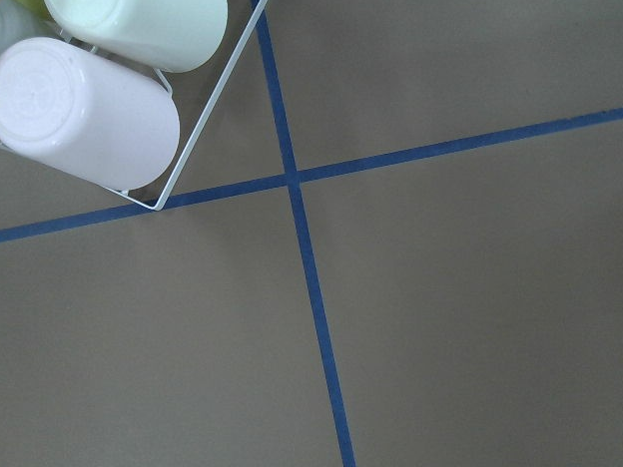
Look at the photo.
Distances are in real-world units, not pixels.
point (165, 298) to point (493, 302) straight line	26.8 cm
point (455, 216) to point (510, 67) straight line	13.2 cm
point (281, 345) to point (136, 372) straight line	11.9 cm
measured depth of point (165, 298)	37.7 cm
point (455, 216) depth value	38.2 cm
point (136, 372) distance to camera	37.5 cm
